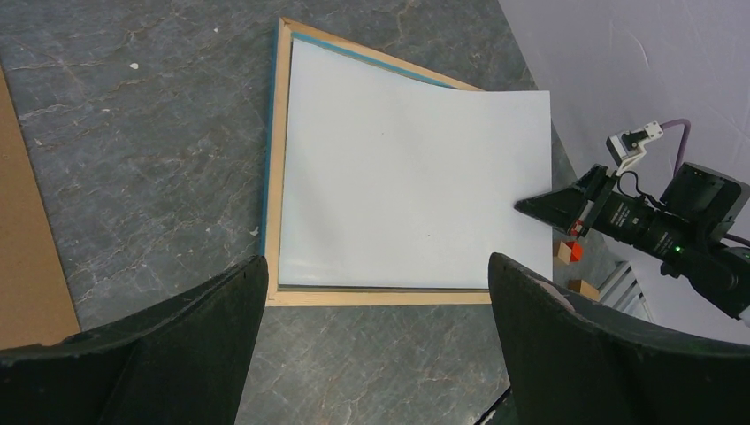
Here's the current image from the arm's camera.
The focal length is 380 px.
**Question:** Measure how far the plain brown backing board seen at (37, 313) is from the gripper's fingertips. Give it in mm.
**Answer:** 320 millimetres.

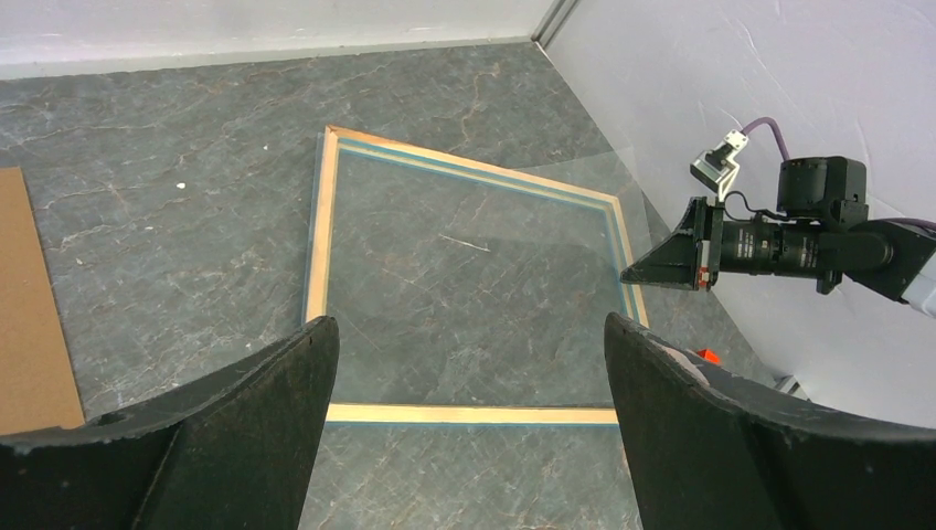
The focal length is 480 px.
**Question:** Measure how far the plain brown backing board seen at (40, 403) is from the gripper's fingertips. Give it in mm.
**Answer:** 389 millimetres.

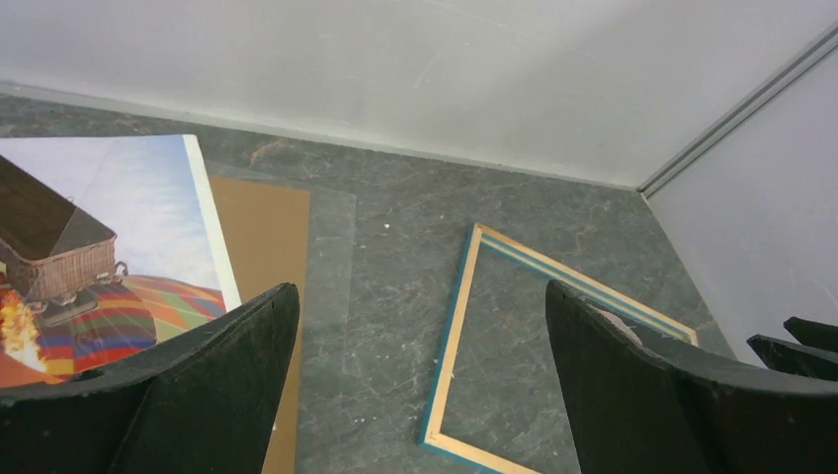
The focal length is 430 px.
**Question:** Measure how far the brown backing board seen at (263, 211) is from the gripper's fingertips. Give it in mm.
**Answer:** 448 millimetres.

